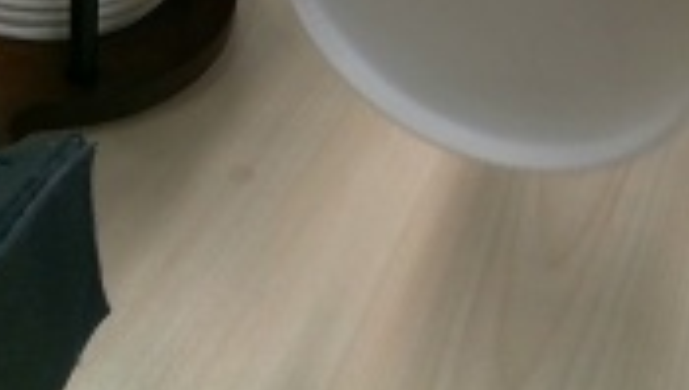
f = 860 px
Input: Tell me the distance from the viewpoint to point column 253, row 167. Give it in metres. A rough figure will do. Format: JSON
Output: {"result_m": 0.22}
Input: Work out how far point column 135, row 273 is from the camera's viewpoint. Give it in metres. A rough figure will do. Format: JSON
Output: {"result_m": 0.19}
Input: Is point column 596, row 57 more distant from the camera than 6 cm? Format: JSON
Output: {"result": true}
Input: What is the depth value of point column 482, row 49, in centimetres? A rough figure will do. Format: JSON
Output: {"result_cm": 11}
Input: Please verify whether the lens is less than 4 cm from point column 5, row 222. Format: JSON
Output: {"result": false}
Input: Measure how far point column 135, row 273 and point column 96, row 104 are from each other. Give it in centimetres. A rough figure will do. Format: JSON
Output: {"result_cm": 5}
